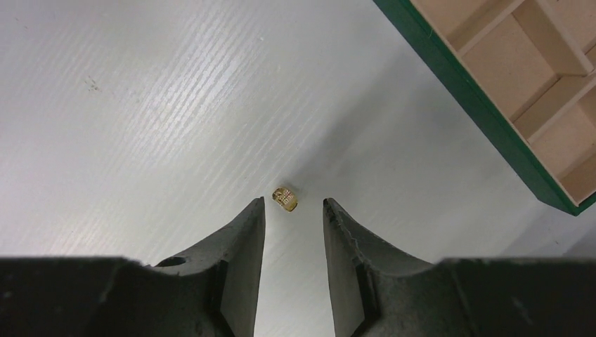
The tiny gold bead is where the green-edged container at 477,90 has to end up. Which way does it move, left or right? left
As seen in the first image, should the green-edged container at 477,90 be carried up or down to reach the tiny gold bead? down
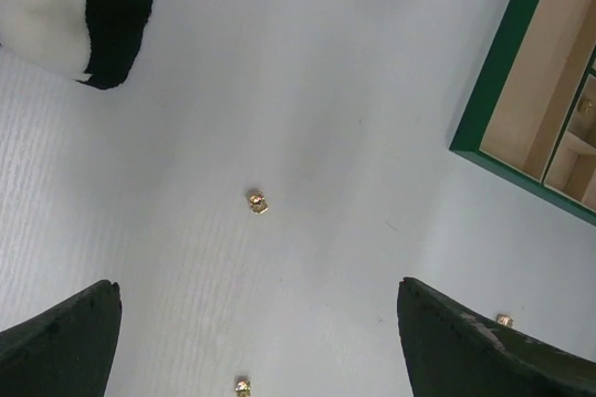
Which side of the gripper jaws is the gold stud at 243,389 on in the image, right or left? left
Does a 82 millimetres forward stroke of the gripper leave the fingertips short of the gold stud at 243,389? nope
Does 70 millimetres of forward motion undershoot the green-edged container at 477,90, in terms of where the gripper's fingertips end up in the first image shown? nope
